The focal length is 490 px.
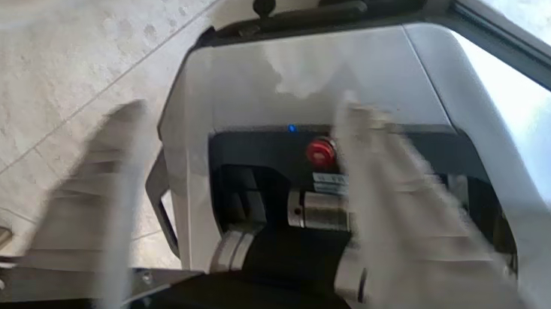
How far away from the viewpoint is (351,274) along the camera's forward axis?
1.355ft

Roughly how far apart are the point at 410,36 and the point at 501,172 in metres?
0.139

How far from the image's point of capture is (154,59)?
835 mm

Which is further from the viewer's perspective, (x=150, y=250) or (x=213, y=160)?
(x=150, y=250)

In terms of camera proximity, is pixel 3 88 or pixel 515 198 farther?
pixel 3 88

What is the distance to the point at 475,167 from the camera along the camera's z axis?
1.433ft

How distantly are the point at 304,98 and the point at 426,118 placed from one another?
11.0 centimetres

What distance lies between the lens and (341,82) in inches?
17.57

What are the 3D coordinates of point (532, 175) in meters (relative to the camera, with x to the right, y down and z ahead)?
(0.205, 0.016, 0.424)

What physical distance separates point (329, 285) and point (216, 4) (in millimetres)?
478

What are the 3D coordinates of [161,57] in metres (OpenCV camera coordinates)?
(-0.200, -0.170, 0.823)

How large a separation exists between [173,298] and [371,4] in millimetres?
309

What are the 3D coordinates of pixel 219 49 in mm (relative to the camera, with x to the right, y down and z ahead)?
(-57, -105, 480)

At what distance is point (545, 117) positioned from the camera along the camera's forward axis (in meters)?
0.398

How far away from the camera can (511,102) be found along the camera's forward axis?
0.397 m

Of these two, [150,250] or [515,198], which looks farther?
[150,250]

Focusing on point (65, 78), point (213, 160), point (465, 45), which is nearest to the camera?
point (465, 45)

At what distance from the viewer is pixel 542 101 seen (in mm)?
393

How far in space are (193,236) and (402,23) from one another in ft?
1.191

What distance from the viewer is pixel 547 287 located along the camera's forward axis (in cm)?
47.8

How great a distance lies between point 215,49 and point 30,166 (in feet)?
3.049

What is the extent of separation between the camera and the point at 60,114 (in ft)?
3.370

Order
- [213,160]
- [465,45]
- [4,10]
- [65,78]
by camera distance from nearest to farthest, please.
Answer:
[4,10]
[465,45]
[213,160]
[65,78]
